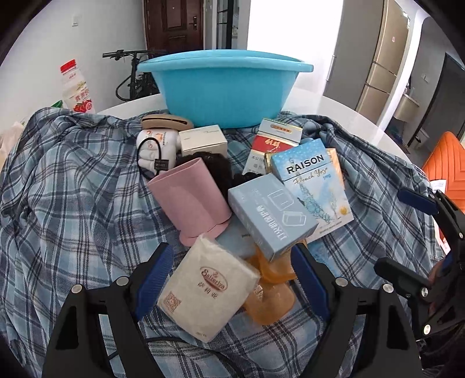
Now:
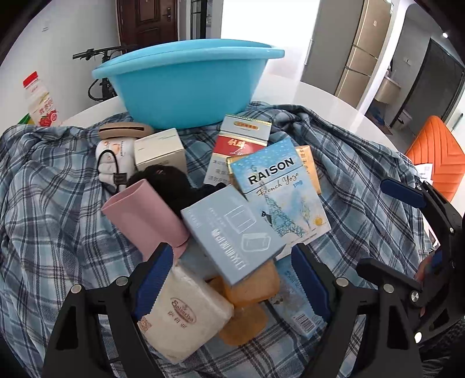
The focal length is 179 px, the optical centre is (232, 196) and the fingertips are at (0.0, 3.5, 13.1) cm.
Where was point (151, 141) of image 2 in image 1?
[196, 133]
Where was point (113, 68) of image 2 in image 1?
[159, 64]
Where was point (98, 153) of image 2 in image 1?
[139, 140]
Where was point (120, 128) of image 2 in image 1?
[164, 119]
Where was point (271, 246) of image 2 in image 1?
[307, 223]
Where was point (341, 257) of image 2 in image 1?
[360, 252]
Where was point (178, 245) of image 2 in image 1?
[220, 222]
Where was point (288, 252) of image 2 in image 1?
[316, 236]
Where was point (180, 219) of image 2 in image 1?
[225, 198]
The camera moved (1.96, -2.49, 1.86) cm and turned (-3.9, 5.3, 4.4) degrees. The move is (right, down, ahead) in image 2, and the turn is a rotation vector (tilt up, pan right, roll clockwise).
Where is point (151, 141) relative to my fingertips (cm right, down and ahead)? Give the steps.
Match in image 1: (196, 133)
Lens distortion: too large to triangulate
Depth ≈ 17.0 cm
Right of the camera ≈ -8.6 cm
Down from the camera ≈ -5.9 cm
From the fingertips = (right, down, depth) - fingertips = (-8.6, -5.9, 17.0) - (0.0, 3.5, 13.1) = (-8.6, -9.4, 3.9) cm
Between the fingers? no
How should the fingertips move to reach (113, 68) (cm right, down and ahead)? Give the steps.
Match in image 1: (159, 64)
Lens distortion: too large to triangulate
Depth ≈ 11.3 cm
Right of the camera ≈ -11.9 cm
Down from the camera ≈ -12.8 cm
From the fingertips = (right, down, depth) - fingertips = (-11.9, -12.8, 11.3) - (0.0, 3.5, 13.1) = (-11.9, -16.3, -1.8) cm
Between the fingers? no
